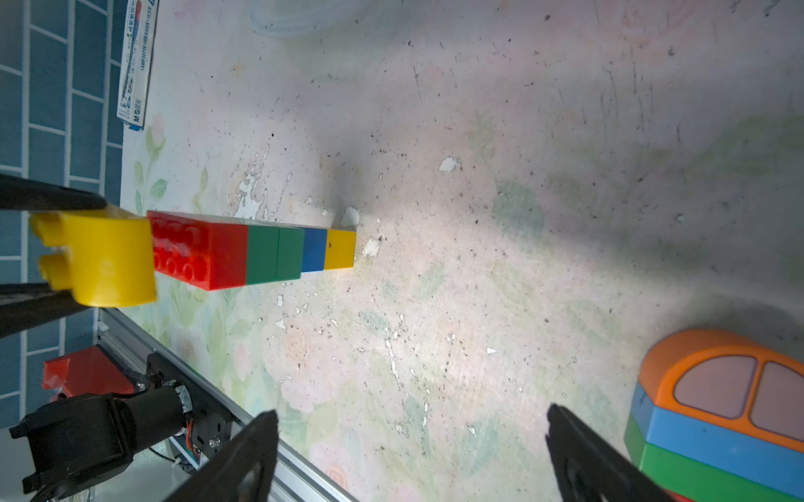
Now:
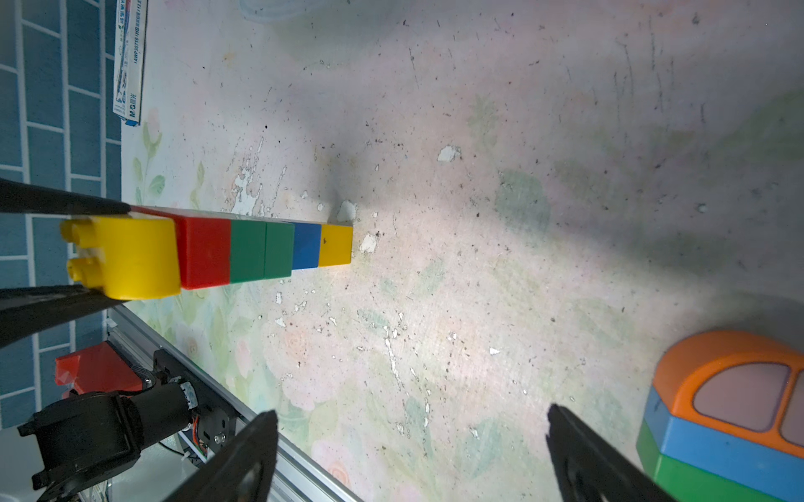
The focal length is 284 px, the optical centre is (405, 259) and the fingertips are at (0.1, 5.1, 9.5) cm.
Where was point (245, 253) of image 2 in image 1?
[259, 256]
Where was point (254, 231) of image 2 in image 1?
[268, 236]
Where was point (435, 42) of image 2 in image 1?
[438, 62]
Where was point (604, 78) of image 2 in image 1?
[592, 100]
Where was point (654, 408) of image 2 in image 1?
[640, 401]
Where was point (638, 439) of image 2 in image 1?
[626, 432]
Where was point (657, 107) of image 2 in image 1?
[639, 127]
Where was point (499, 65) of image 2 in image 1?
[497, 85]
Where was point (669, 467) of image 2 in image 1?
[653, 454]
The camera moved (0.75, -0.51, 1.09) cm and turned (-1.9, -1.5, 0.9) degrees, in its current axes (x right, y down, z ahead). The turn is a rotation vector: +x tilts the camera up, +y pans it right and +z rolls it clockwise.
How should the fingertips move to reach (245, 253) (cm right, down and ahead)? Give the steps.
Same point in image 1: (259, 256)
Lens distortion: small
With the camera's turn undone = (259, 256) rotated by (1.9, 1.5, -0.9) degrees = (268, 249)
Disparity in x = 268 - 245 = 23 px
Pixels from centre = 268 - 405 = -137 px
Depth = (focal length * move right - pixels from centre * move ahead) / disparity = (284 * 0.75 - (-137) * 1.09) / 23 = (213 - (-149.33)) / 23 = 362.33 / 23 = 15.8 cm
Right of the camera = (x - centre x) * depth / focal length = (245 - 405) * 15.8 / 284 = -8.9 cm
Down from the camera = (y - centre y) * depth / focal length = (253 - 259) * 15.8 / 284 = -0.3 cm
Offset = (right, down, depth) - fingertips = (-8.9, -0.3, 15.8) - (0.1, 5.1, 9.5) = (-9.0, -5.4, 6.3) cm
Between the fingers? no
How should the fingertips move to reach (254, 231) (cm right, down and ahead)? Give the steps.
Same point in image 1: (268, 236)
Lens distortion: small
With the camera's turn undone = (268, 236) rotated by (1.9, 1.5, -0.9) degrees = (276, 229)
Disparity in x = 276 - 254 = 22 px
Pixels from centre = 276 - 405 = -129 px
Depth = (focal length * move right - pixels from centre * move ahead) / disparity = (284 * 0.75 - (-129) * 1.09) / 22 = (213 - (-140.61)) / 22 = 353.61 / 22 = 16.1 cm
Right of the camera = (x - centre x) * depth / focal length = (254 - 405) * 16.1 / 284 = -8.6 cm
Down from the camera = (y - centre y) * depth / focal length = (231 - 259) * 16.1 / 284 = -1.6 cm
Offset = (right, down, depth) - fingertips = (-8.6, -1.6, 16.1) - (0.1, 5.1, 9.5) = (-8.7, -6.7, 6.6) cm
Between the fingers? no
